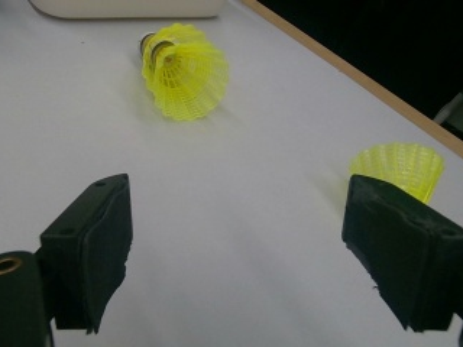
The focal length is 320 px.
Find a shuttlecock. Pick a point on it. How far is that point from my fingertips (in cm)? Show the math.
Where the fingertips would meet: at (235, 191), depth ≈ 11.2 cm
Shuttlecock: at (184, 71), depth ≈ 27.0 cm
Forward = object depth − fingertip depth = 27.0 − 11.2 = 15.8 cm
Right of the fingertips ≈ -3.1 cm
Down from the fingertips ≈ -9.4 cm
Straight-line distance = √(forward² + right² + down²) = √(15.8² + (-3.1)² + (-9.4)²) = 18.6 cm
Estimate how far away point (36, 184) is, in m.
0.187
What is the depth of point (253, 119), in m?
0.291
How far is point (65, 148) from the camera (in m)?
0.211
